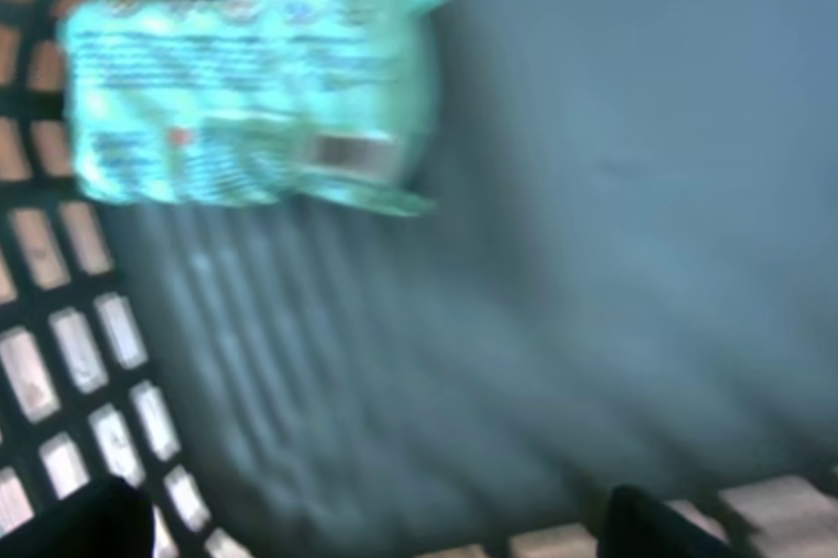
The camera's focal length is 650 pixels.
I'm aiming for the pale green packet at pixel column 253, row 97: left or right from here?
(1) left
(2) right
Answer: 1
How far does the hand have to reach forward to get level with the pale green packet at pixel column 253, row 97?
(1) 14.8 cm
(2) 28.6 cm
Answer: 1
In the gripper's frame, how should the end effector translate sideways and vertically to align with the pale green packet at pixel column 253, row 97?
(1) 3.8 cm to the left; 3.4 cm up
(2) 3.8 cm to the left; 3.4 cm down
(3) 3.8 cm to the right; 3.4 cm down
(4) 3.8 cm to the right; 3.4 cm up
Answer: 1
